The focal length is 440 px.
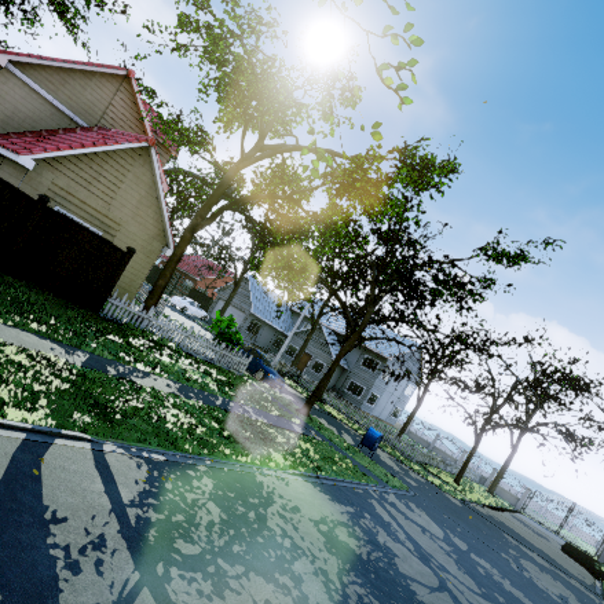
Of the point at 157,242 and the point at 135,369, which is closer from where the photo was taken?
the point at 135,369

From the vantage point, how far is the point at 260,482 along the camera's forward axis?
28.5 feet

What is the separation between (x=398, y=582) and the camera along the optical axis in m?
7.69

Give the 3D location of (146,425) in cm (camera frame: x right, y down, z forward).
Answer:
(-280, 223, 758)

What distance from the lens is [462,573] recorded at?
35.1 feet

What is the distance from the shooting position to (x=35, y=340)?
28.5 ft

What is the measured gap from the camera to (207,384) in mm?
14196

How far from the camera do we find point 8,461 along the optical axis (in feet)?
15.2

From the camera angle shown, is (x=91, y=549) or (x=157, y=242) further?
(x=157, y=242)

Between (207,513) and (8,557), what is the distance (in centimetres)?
305

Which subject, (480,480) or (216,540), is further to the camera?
(480,480)

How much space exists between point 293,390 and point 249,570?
26188 mm

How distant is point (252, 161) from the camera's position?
1756cm

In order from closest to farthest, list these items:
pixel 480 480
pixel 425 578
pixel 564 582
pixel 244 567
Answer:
pixel 244 567, pixel 425 578, pixel 564 582, pixel 480 480

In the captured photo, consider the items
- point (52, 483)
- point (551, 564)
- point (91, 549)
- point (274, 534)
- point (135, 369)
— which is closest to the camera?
point (91, 549)

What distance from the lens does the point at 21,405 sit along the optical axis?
19.1 feet

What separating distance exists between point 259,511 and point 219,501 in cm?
88

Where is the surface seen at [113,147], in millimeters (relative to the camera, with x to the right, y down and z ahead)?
(-7045, -5648, 16474)

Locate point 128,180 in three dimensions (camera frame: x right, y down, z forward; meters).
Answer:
(-6.93, -4.74, 17.55)

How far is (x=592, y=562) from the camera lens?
34.6m

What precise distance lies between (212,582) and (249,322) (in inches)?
1631

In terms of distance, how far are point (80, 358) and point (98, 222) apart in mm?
9570

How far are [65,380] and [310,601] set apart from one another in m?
5.31
